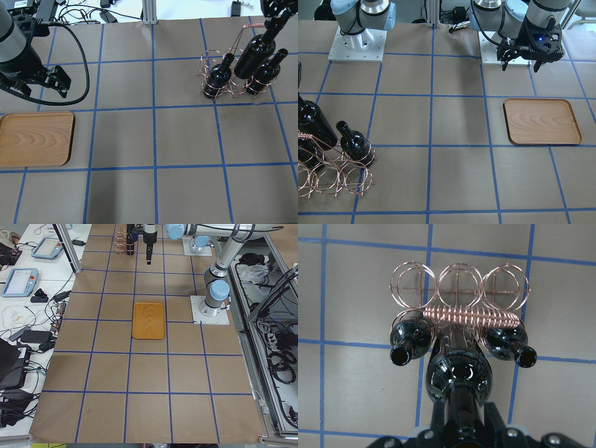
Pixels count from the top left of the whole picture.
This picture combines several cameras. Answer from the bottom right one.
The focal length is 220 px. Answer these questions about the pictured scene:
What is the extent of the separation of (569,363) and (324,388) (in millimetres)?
619

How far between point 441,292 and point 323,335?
30.4 centimetres

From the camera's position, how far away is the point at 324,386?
53.7cm

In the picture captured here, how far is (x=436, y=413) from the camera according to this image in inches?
5.50

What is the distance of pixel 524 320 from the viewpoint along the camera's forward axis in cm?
52.2

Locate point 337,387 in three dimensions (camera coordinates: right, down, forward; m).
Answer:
(-0.280, 0.132, 0.538)

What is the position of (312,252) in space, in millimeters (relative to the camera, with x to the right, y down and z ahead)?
(-315, -190, 493)

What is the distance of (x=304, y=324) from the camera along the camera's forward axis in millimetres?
516

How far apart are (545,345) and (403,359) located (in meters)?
0.39

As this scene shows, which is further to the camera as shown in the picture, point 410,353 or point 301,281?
point 301,281

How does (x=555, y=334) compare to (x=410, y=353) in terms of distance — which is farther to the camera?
(x=555, y=334)

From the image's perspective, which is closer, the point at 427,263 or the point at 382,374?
the point at 427,263

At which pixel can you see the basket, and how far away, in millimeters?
[475,316], 340 millimeters

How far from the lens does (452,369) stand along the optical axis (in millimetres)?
206

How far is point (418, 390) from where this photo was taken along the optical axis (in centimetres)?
54.3

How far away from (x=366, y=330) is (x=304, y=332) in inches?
5.96

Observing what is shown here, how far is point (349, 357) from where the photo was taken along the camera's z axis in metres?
0.53

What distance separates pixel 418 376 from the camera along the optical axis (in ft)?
1.76
